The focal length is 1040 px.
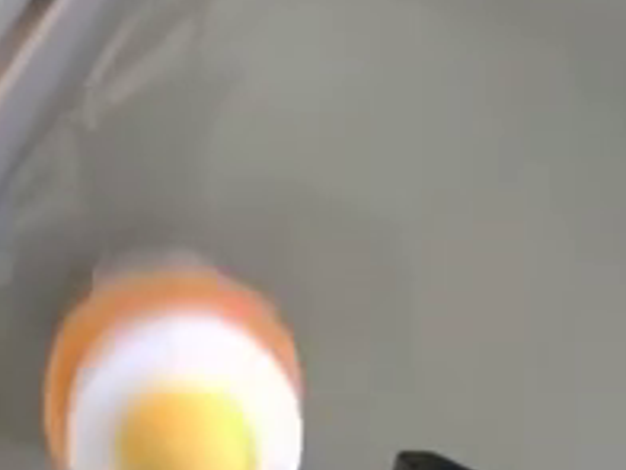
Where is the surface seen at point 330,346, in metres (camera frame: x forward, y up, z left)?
(0.216, -0.023, -0.002)

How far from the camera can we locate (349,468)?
219 millimetres

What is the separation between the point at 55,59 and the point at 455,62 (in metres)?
0.080

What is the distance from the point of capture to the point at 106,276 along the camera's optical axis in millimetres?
209

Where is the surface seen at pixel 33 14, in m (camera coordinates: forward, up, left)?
(0.179, 0.039, 0.049)

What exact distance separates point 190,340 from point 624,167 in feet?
0.432

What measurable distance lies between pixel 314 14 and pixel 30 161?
0.062 m

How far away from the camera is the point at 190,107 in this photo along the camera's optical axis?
0.682ft

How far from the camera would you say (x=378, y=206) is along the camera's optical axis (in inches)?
8.48

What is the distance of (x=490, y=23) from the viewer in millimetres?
212

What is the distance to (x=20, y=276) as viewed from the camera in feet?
0.674

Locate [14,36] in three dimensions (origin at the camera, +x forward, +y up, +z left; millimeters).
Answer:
(179, 35, 53)

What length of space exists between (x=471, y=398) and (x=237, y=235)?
58 mm

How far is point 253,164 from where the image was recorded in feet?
0.692

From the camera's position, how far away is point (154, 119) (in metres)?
0.207

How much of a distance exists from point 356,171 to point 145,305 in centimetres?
10.0

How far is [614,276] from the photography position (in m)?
0.224
